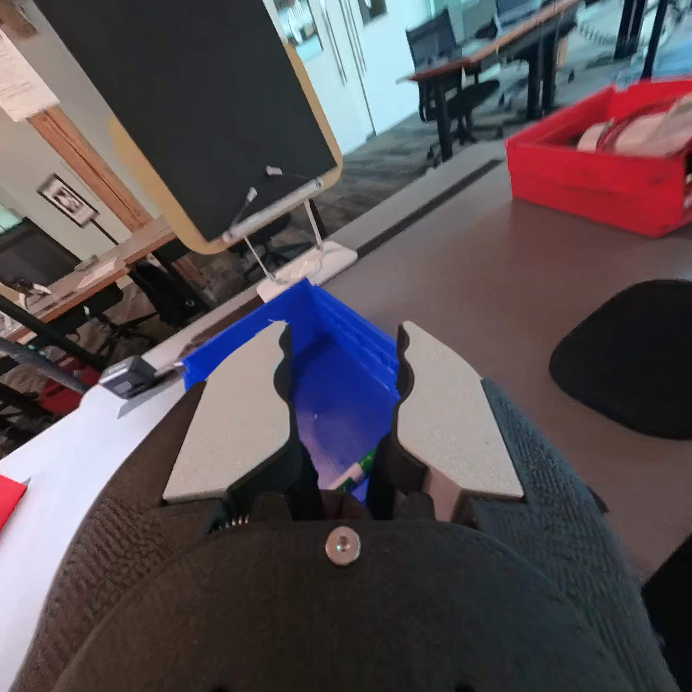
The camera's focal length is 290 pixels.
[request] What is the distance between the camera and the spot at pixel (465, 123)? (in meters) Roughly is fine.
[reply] 2.67 meters
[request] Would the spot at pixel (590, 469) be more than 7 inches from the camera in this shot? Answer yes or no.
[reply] Yes
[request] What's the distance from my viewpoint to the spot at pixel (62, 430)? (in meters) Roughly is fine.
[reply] 0.62 meters
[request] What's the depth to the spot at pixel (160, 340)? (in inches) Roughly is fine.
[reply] 93 inches
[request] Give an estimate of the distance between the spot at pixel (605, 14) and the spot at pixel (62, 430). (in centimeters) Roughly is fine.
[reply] 651 centimeters
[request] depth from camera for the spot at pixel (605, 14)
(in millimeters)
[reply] 3618 millimeters
